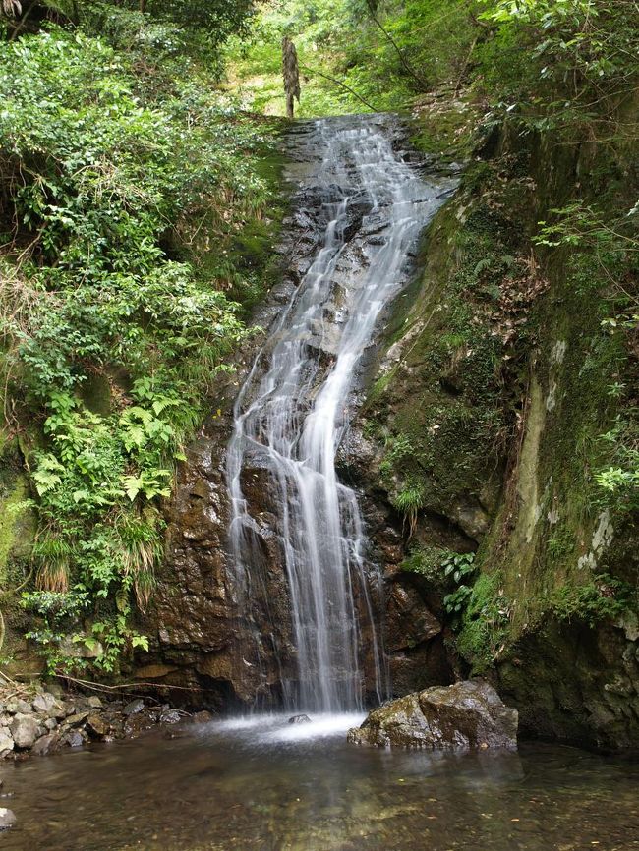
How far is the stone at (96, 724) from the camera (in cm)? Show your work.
Edge pixels: (98, 712), (98, 740)
Actual size ≈ 29.2 cm
Size in pixels = 740 - 712 = 28 px
Focal length ≈ 660 px
Distance = focal length · actual size / size in pixels = 660 · 29.2 / 28 = 688.3 cm
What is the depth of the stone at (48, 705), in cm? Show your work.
Edge pixels: (32, 701), (65, 713)
Actual size ≈ 36.9 cm
Size in pixels = √((65 - 32)² + (713 - 701)²) = 35 px
Distance = focal length · actual size / size in pixels = 660 · 36.9 / 35 = 695.8 cm
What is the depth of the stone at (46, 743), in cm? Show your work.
Edge pixels: (31, 751), (60, 738)
Actual size ≈ 31.3 cm
Size in pixels = √((60 - 31)² + (751 - 738)²) = 32 px
Distance = focal length · actual size / size in pixels = 660 · 31.3 / 32 = 645.6 cm
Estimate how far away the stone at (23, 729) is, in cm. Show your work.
Edge pixels: (24, 714), (24, 749)
Actual size ≈ 34.6 cm
Size in pixels = 749 - 714 = 35 px
Distance = focal length · actual size / size in pixels = 660 · 34.6 / 35 = 652.5 cm
